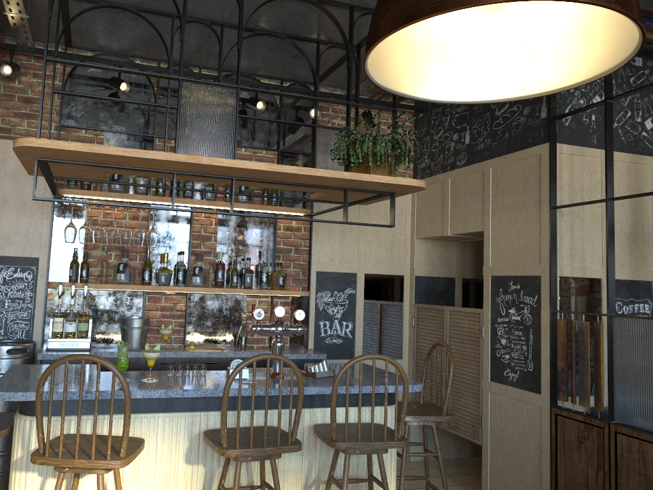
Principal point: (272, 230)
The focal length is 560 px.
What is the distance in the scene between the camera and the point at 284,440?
2.78 metres

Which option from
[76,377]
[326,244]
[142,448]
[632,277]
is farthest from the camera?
[326,244]

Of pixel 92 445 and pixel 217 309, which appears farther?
pixel 217 309

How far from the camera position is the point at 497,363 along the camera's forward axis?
4.04 metres

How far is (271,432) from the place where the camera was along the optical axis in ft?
9.61

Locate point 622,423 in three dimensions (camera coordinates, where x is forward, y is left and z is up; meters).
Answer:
(3.10, -1.93, -1.07)

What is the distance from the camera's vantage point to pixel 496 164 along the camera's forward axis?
4187 mm

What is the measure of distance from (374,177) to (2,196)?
279cm

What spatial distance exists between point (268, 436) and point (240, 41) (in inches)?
88.0

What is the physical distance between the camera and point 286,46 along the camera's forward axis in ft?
14.1

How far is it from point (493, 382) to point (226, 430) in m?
2.32

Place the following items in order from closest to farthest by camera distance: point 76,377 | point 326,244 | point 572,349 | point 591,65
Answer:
point 591,65 → point 76,377 → point 572,349 → point 326,244

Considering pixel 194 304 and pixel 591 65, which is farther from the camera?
pixel 194 304

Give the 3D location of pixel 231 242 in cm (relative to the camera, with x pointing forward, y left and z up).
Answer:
(474, 35, -10)

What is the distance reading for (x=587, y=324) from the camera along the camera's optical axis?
3.35 metres

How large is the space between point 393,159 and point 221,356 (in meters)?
2.08

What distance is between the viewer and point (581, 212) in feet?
12.3

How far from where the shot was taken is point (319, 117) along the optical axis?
5076 mm

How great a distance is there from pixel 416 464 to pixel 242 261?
2.34 meters

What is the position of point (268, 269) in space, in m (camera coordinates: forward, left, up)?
(4.72, 0.04, -0.33)

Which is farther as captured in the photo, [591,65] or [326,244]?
[326,244]

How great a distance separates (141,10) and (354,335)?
3161 millimetres

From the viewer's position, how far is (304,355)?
4463 mm
